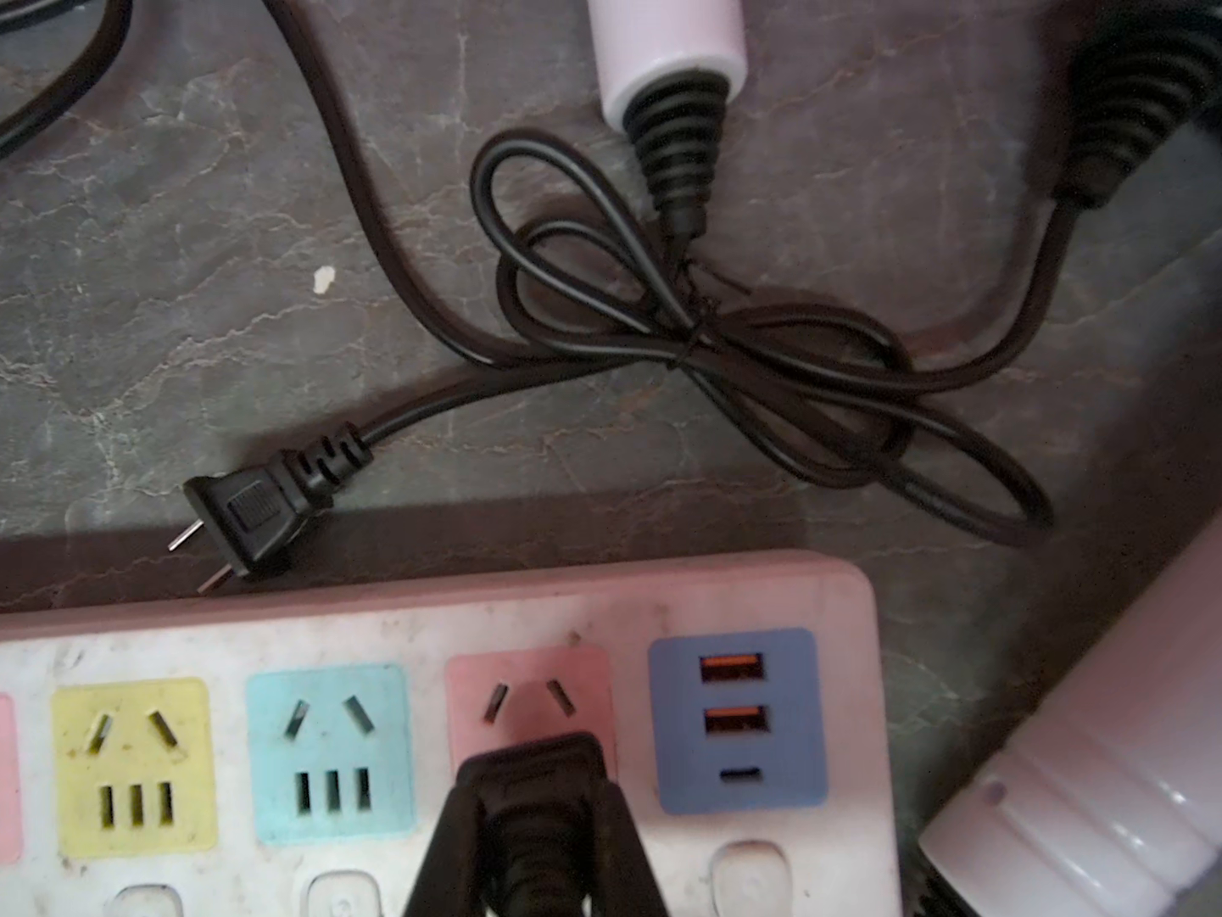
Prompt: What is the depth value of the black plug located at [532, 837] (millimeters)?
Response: 80

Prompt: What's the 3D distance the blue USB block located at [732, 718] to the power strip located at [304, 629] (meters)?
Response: 0.091

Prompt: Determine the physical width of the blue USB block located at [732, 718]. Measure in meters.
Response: 0.034

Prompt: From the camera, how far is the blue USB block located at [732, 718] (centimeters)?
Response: 11.8

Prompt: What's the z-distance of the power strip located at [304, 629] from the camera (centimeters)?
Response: 12.0

